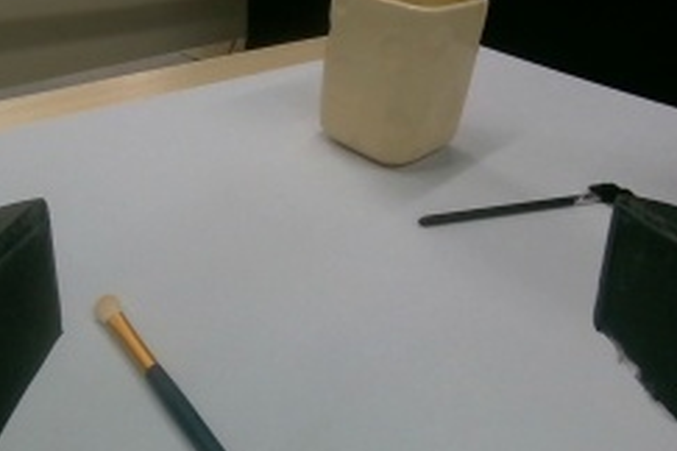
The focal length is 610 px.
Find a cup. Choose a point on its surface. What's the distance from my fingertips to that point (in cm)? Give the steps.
Where the fingertips would meet: at (324, 219), depth ≈ 11.2 cm
Cup: at (405, 20), depth ≈ 35.8 cm
Ahead = object depth - fingertip depth = 35.8 - 11.2 = 24.6 cm
Right of the fingertips ≈ 7.2 cm
Down from the fingertips ≈ -10.3 cm
Straight-line distance = √(ahead² + right² + down²) = √(24.6² + 7.2² + (-10.3)²) = 27.6 cm
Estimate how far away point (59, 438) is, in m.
0.214
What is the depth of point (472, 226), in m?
0.356
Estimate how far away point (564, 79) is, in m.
0.607
